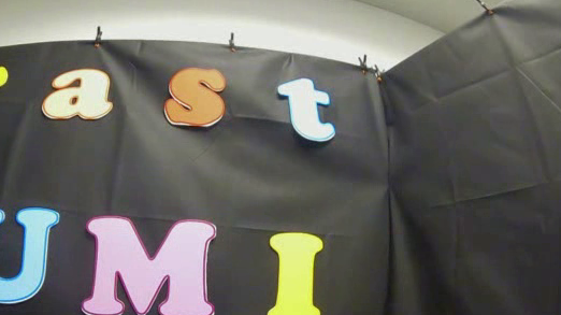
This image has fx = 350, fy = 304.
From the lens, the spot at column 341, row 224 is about 107.1 cm away.
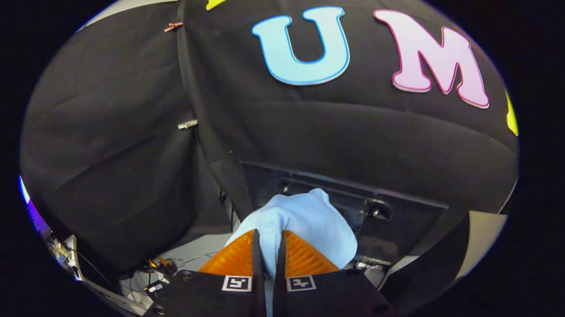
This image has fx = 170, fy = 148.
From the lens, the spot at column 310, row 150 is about 61.1 cm away.
